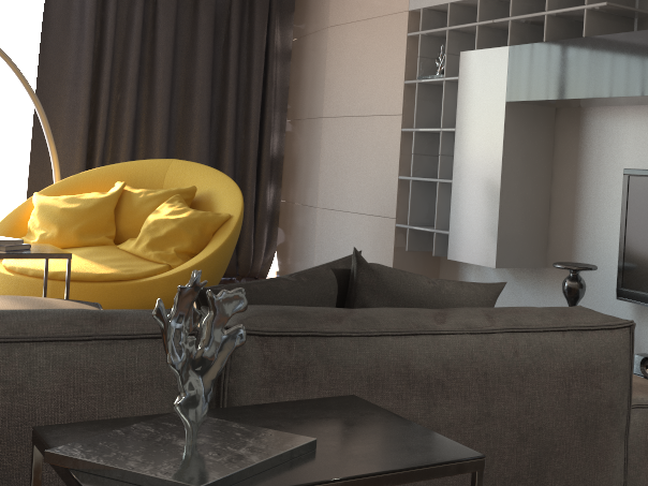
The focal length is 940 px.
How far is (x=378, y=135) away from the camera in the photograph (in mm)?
6568

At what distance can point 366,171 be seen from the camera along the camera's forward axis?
6.71 meters

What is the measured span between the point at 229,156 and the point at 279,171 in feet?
1.71

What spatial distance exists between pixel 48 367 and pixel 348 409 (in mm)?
567

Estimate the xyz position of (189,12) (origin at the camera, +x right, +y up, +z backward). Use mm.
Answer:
(-1074, 1868, -7818)

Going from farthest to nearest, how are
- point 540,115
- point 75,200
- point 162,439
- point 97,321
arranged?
point 75,200 > point 540,115 > point 97,321 > point 162,439

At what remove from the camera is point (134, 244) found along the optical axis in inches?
223

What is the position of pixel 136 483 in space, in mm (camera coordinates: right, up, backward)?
(-253, -331, -1402)

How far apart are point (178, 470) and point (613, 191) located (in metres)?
4.07

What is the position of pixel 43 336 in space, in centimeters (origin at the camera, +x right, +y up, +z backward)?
(-52, -17, -193)

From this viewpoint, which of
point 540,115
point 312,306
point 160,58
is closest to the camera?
point 312,306

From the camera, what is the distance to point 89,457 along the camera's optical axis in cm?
147

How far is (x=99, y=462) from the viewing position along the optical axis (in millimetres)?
1442

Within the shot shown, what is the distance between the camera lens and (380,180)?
653 cm

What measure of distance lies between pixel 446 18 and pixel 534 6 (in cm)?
96

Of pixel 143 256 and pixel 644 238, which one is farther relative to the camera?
pixel 143 256

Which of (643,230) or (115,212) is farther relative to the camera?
(115,212)

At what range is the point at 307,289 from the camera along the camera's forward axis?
2411mm

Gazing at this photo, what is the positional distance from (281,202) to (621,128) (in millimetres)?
3950

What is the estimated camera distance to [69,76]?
24.1ft

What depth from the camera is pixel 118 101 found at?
7608 millimetres

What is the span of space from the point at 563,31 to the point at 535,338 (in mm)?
3222
